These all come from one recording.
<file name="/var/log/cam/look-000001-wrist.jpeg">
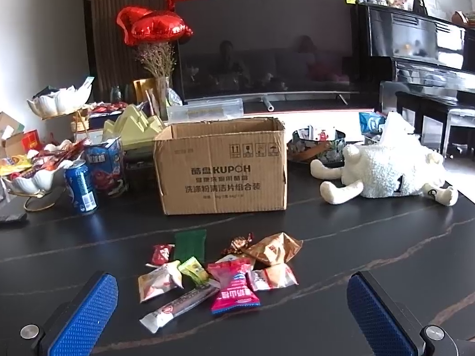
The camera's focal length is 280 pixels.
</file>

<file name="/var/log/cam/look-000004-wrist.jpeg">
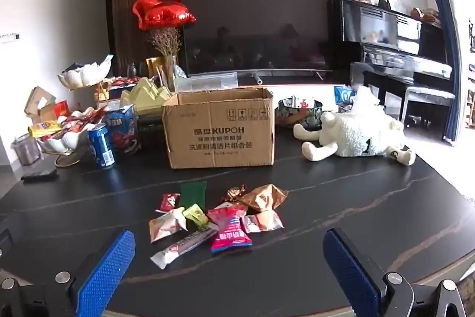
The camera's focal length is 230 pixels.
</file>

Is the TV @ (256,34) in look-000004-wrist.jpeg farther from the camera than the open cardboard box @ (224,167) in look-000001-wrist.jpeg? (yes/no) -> yes
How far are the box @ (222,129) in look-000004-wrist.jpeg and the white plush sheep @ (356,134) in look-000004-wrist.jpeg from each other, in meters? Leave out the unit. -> 0.321
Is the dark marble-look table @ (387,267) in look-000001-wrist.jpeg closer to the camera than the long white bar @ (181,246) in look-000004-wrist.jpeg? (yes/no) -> no
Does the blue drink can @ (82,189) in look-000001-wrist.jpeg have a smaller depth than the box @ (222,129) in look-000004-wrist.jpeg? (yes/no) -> no
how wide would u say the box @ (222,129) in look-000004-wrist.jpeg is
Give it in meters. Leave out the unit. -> 0.231
